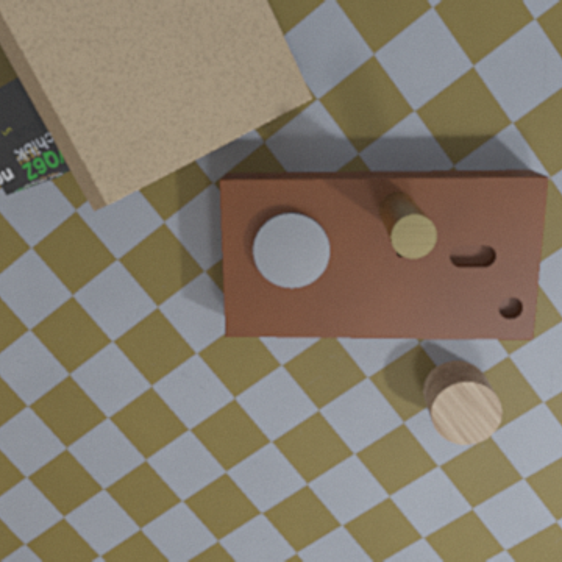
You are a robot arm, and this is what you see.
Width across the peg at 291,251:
40 millimetres
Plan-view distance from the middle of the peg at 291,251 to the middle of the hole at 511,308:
121 millimetres
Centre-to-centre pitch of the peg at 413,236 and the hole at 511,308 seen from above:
81 millimetres
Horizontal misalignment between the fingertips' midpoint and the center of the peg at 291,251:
42 millimetres
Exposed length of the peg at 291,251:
6 millimetres
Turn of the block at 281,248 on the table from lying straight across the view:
1°
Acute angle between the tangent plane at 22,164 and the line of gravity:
90°
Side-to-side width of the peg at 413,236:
19 millimetres
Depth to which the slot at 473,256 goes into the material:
8 millimetres
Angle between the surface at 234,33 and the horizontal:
36°
